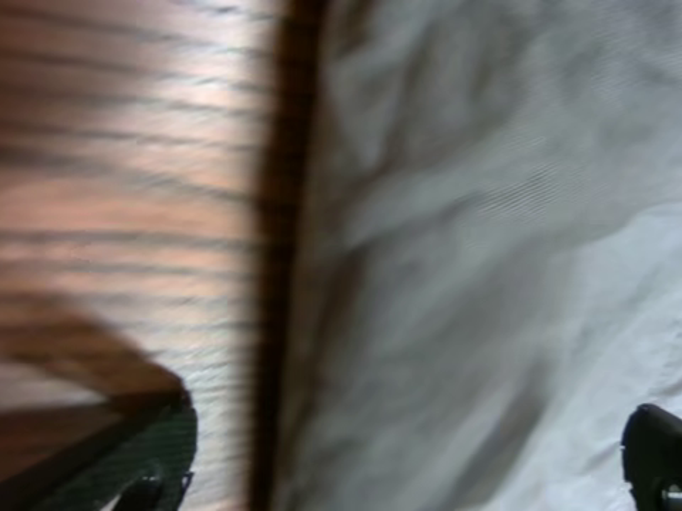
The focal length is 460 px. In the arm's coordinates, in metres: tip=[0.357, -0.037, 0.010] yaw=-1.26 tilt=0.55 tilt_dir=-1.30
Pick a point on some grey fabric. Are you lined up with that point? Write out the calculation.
Grey fabric: at (584, 200)
Where the gripper would land: (361, 362)
Offset right in the picture ≈ 0.077 m
Offset up in the picture ≈ 0.026 m
Picture right, in the arm's axes = (cos(yaw), sin(yaw)) = (cos(-1.26), sin(-1.26)) = (0.306, -0.952)
Picture up, in the arm's axes = (-sin(yaw), cos(yaw)) = (0.952, 0.306)
Move = offset right × picture right + offset up × picture up = 0.077 × (0.306, -0.952) + 0.026 × (0.952, 0.306) = (0.048, -0.065) m
New position = tip + move = (0.357, -0.037) + (0.048, -0.065) = (0.405, -0.102) m
Distance to move = √(0.048² + (-0.065)²) = 0.081 m
Lined up (within 0.02 m)? 0.081 ≥ 0.02, so no
